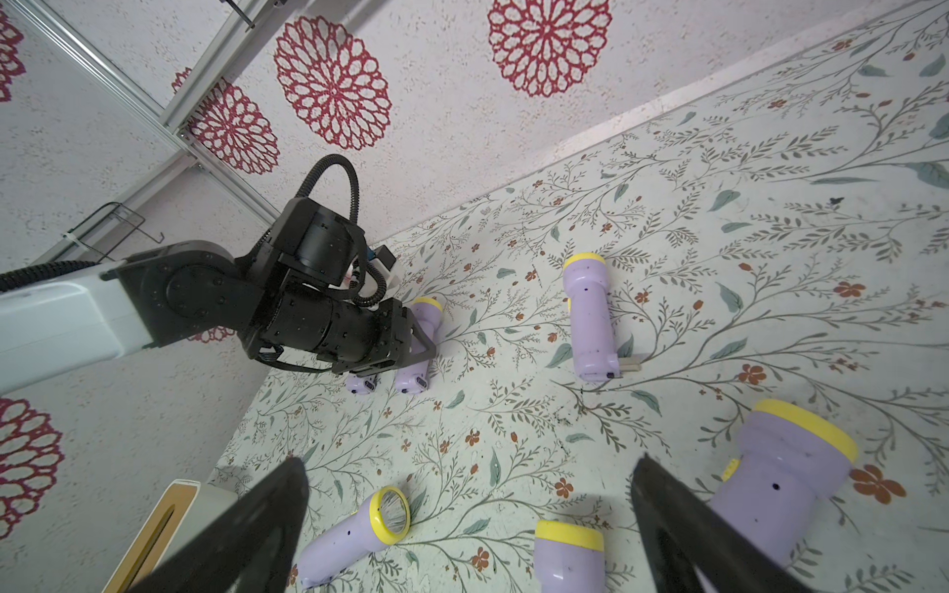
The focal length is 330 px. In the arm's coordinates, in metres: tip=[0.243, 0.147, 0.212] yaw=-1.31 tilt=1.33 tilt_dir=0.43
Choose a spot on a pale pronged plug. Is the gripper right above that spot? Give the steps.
Pale pronged plug: pixel (630, 363)
Going straight down, the gripper lands at: (651, 584)
Gap right in the picture ≈ 0.037 m (as if seen from straight overhead; perspective puts the point's pixel left of the landing spot)
Gap up in the picture ≈ 0.134 m
Picture right, in the arm's axes = (cos(yaw), sin(yaw)) = (cos(-1.31), sin(-1.31)) = (0.258, -0.966)
Picture up, in the arm's axes = (-sin(yaw), cos(yaw)) = (0.966, 0.258)
Move = gap right × picture right + gap up × picture up = 0.037 × (0.258, -0.966) + 0.134 × (0.966, 0.258) = (0.139, -0.001) m
Target = tip + move = (0.243, 0.147) + (0.139, -0.001) = (0.382, 0.146) m
Distance to move = √(0.139² + (-0.001)²) = 0.139 m
Lined up (within 0.02 m)? 0.139 ≥ 0.02, so no
